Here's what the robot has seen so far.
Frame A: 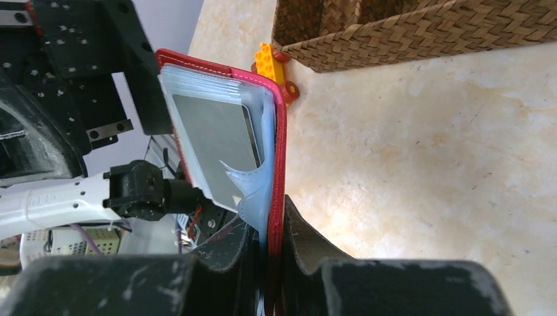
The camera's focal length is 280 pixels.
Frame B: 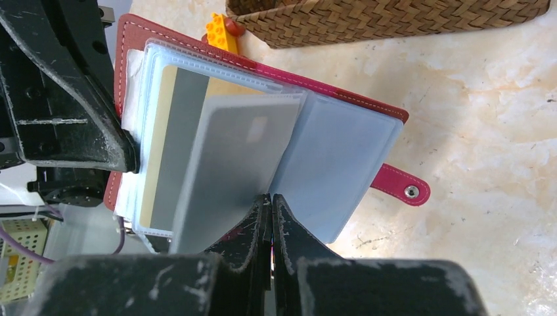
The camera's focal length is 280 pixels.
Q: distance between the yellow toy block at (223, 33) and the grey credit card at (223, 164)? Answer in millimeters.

Approximately 305 millimetres

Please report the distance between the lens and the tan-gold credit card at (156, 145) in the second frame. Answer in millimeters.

Approximately 126 millimetres

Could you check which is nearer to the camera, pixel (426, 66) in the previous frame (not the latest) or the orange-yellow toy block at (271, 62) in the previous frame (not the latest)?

Pixel (426, 66) in the previous frame (not the latest)

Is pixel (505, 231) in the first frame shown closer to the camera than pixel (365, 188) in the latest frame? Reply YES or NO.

NO

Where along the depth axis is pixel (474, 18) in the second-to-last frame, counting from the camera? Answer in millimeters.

Approximately 194 millimetres

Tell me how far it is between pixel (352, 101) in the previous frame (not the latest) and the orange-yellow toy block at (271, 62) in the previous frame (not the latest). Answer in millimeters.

Approximately 134 millimetres

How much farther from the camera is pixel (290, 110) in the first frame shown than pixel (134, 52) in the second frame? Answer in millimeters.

279 millimetres

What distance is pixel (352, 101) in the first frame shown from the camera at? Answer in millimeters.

Approximately 324 millimetres

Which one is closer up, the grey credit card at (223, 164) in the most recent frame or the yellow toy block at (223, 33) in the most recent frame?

The grey credit card

